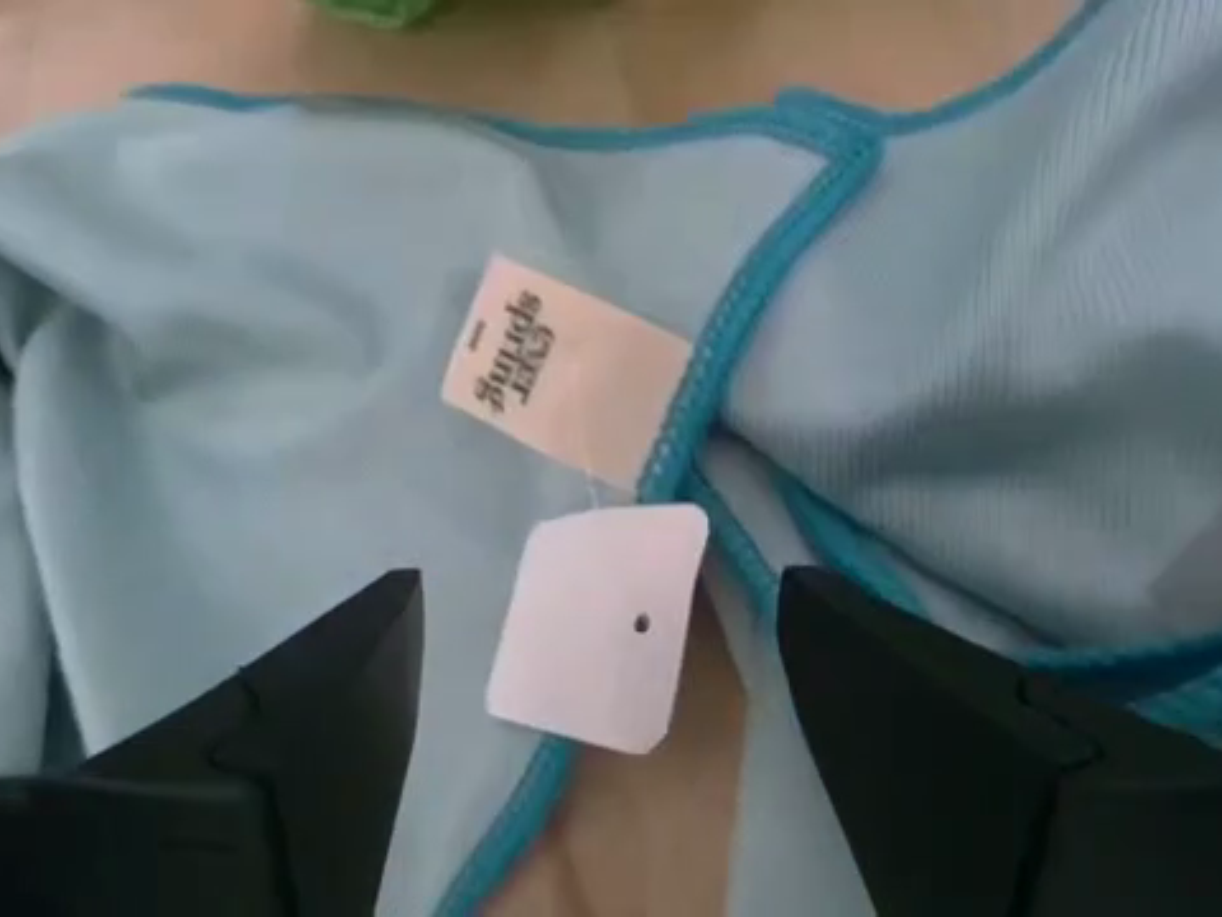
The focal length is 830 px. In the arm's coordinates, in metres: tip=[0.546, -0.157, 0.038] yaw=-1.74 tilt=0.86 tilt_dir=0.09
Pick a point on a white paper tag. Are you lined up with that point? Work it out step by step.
White paper tag: pixel (594, 627)
Spot straight below the gripper: (623, 632)
Offset right in the image ≈ -0.005 m
Offset up in the image ≈ 0.002 m
Image right, in the arm's axes = (cos(yaw), sin(yaw)) = (cos(-1.74), sin(-1.74)) = (-0.168, -0.986)
Image up, in the arm's axes = (-sin(yaw), cos(yaw)) = (0.986, -0.168)
Move = offset right × image right + offset up × image up = -0.005 × (-0.168, -0.986) + 0.002 × (0.986, -0.168) = (0.003, 0.005) m
New position = tip + move = (0.546, -0.157) + (0.003, 0.005) = (0.549, -0.152) m
Distance to move = √(0.003² + 0.005²) = 0.006 m
Lined up (within 0.02 m)? 0.006 < 0.02, so yes
